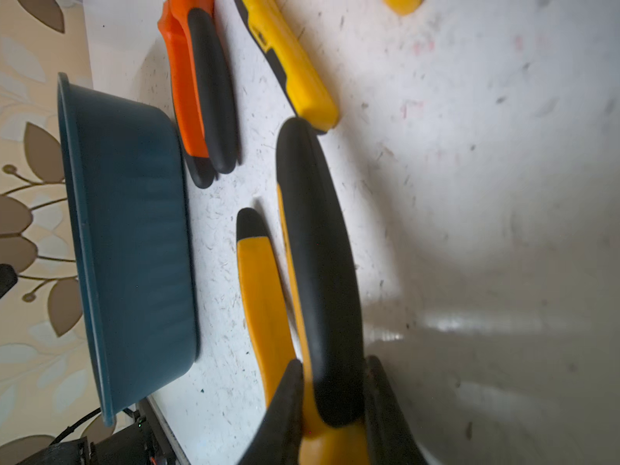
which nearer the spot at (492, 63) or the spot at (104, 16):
The spot at (492, 63).
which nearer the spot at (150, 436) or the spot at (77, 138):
The spot at (77, 138).
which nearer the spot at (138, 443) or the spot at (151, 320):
The spot at (151, 320).
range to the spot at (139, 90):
28 centimeters.
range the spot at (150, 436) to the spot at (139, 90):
43 centimeters.
